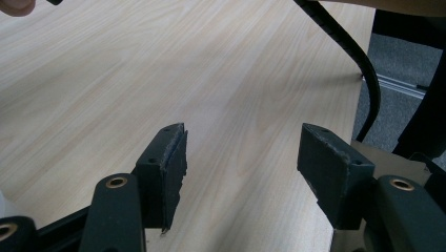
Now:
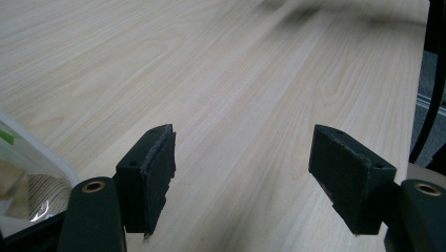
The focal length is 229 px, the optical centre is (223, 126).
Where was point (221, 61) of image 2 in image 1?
[174, 67]
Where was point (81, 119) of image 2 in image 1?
[31, 136]
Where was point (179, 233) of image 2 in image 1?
hidden
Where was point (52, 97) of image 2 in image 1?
[1, 117]
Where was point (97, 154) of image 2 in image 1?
[46, 170]
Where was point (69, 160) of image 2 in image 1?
[18, 178]
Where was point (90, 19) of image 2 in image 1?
[44, 35]
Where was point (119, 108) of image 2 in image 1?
[70, 122]
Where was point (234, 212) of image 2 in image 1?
[179, 213]
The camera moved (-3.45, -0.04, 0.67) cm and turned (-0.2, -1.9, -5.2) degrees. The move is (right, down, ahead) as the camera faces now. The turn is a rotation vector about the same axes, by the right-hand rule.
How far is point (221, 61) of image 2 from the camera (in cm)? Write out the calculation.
Same point in image 1: (174, 67)
Lens distortion: small
Corrected for the turn = (174, 67) rotated by (0.2, 1.9, 5.2) degrees = (187, 63)
Shift in x = 187 - 221 = -34 px
Pixels from centre = 187 - 223 = -36 px
Depth = (focal length × move right - pixels from centre × move ahead) / shift = (229 × (-3.45) - (-36) × 0.67) / (-34) = (-790.05 - (-24.12)) / (-34) = -765.93 / (-34) = 22.5 cm
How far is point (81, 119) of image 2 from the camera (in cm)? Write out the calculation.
Same point in image 1: (31, 136)
Lens distortion: small
Corrected for the turn = (31, 136) rotated by (0.2, 1.9, 5.2) degrees = (44, 118)
Shift in x = 44 - 81 = -37 px
Pixels from centre = 44 - 223 = -179 px
Depth = (focal length × move right - pixels from centre × move ahead) / shift = (229 × (-3.45) - (-179) × 0.67) / (-37) = (-790.05 - (-119.93)) / (-37) = -670.12 / (-37) = 18.1 cm
